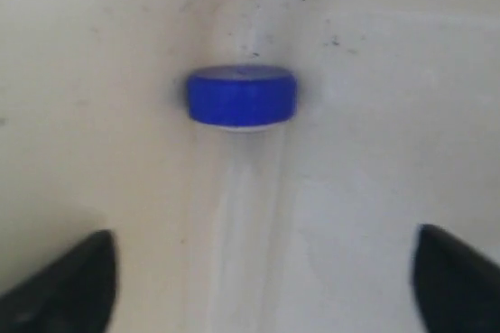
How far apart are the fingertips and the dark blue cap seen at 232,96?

0.046 m from the fingertips.

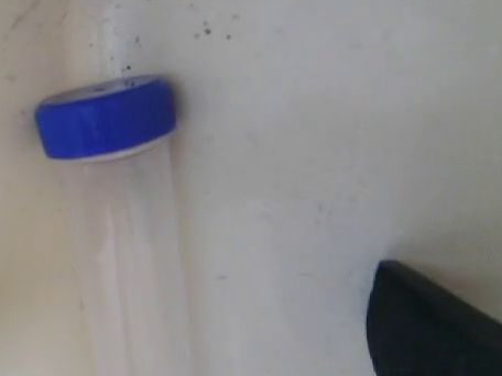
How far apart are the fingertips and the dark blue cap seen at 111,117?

0.044 m from the fingertips.

